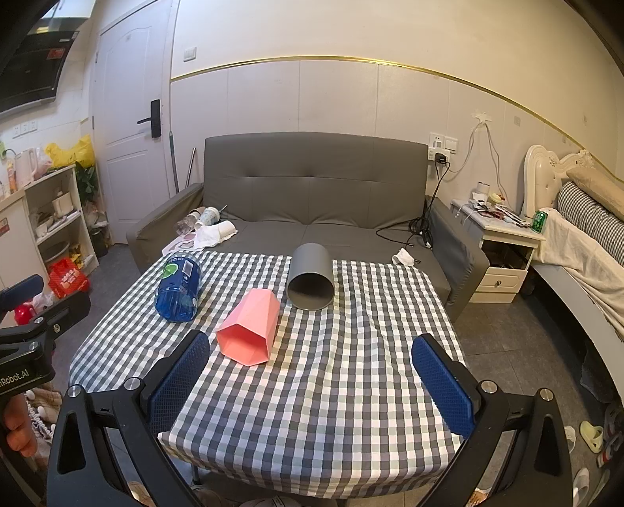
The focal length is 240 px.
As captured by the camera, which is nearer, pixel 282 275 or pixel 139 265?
pixel 282 275

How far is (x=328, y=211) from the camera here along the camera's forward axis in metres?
1.19

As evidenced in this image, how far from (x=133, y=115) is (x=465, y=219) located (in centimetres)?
214.7

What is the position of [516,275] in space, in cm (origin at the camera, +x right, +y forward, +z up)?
(115.8, 101.0, -10.8)

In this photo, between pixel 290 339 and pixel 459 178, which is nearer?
pixel 290 339

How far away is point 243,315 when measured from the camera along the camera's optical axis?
27.1cm

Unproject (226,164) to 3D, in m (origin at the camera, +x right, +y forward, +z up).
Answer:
(-0.449, 1.168, 0.473)

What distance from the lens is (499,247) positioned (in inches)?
43.30

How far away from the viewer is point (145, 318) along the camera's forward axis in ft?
1.06

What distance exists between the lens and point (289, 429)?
0.20 m

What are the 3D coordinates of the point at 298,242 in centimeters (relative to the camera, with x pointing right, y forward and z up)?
(-5.7, 103.0, 4.8)

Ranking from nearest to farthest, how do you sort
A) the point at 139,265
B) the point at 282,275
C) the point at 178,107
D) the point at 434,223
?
the point at 282,275
the point at 139,265
the point at 434,223
the point at 178,107

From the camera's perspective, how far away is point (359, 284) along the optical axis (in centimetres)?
42.2

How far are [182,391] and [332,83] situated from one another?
1329 millimetres

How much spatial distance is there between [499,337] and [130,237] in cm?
175.1

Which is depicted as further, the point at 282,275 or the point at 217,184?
the point at 217,184

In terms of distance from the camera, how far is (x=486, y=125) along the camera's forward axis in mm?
982

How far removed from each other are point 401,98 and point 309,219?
81.4 centimetres

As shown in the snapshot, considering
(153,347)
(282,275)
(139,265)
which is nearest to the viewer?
(153,347)

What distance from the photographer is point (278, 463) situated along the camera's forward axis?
16.4cm

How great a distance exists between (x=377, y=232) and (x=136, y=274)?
1500 mm

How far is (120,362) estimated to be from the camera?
23.7 cm

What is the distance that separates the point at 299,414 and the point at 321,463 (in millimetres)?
61
